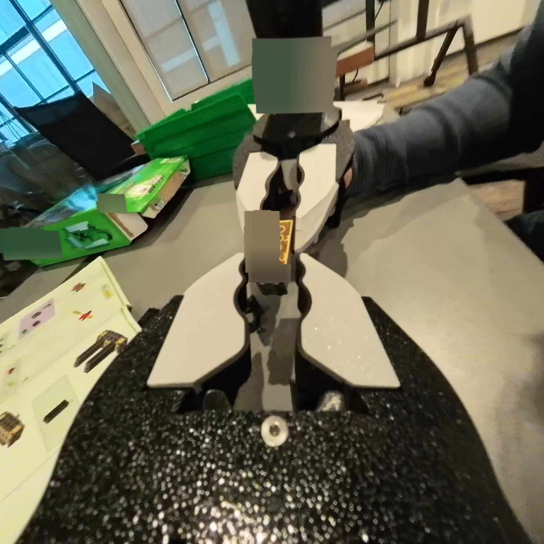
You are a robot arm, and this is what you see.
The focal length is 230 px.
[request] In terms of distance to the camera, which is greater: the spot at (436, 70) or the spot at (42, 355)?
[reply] the spot at (436, 70)
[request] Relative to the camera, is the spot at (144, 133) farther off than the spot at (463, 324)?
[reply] yep
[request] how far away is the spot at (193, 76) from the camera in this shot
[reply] ~3.421 m
